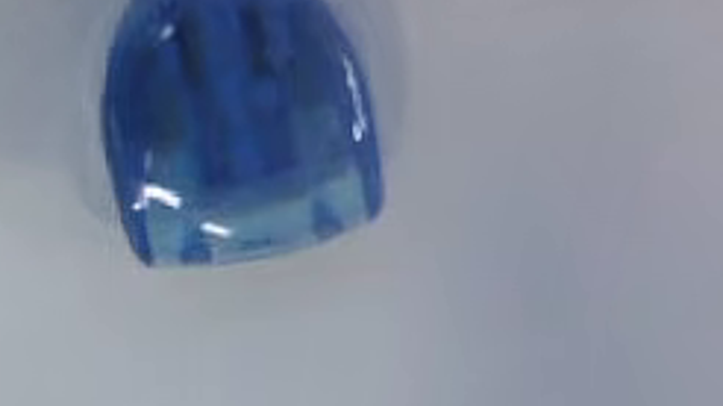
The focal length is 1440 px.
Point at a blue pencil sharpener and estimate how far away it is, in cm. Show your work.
Location: (239, 107)
Edge pixels: (105, 131), (364, 79)
Apparent size = sqrt((364 - 105)^2 + (131 - 79)^2) = 264 px
Real size ≈ 3.4 cm
Distance from the camera = focal length * real size / apparent size = 1440 * 3.4 / 264 = 18.5 cm
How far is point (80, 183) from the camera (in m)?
0.207
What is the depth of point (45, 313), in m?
0.214
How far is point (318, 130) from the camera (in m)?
0.188
